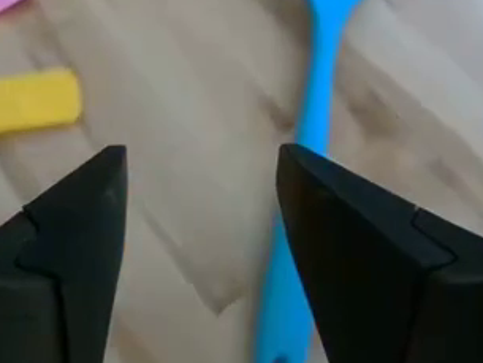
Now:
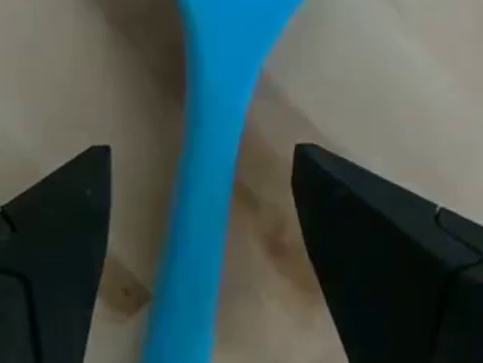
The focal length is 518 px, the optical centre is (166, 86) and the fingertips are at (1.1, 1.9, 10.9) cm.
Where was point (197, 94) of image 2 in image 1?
[316, 37]
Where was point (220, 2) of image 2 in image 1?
out of view
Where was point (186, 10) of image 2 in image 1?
out of view
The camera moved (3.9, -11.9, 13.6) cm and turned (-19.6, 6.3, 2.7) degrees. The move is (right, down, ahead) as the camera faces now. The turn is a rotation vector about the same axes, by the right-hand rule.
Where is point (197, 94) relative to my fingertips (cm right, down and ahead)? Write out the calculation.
Same point in image 1: (316, 37)
Lens distortion: small
With the camera's turn undone = (316, 37) rotated by (19.6, -6.3, -2.7) degrees = (260, -158)
Shift in y = -158 − 94 = -252 px
Pixels from centre = -158 − 86 = -244 px
Depth = (focal length × move down − pixels from centre × move ahead) / shift = (518 × (-11.9) − (-244) × 13.6) / (-252) = (-6164.2 − (-3318.4)) / (-252) = -2845.8 / (-252) = 11.3 cm
Right of the camera = (x − centre x) × depth / focal length = (197 − 166) × 11.3 / 518 = 0.7 cm
Down from the camera = (y − centre y) × depth / focal length = (94 − 86) × 11.3 / 518 = 0.2 cm
From the fingertips = (right, down, depth) − fingertips = (0.7, 0.2, 11.3) − (1.1, 1.9, 10.9) = (-0.4, -1.7, 0.4) cm
Between the fingers? maybe
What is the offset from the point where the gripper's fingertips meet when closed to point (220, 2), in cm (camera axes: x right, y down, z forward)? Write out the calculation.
Same point in image 1: out of view, so can't triangulate
Estimated depth ≈ 10.5 cm
Right of the camera = (x − centre x) × depth / focal length = (220 − 166) × 10.5 / 518 = 1.1 cm
Down from the camera = (y − centre y) × depth / focal length = (2 − 86) × 10.5 / 518 = -1.7 cm
From the fingertips = (right, down, depth) − fingertips = (1.1, -1.7, 10.5) − (1.1, 1.9, 10.9) = (0.0, -3.6, -0.4) cm
Between the fingers? no
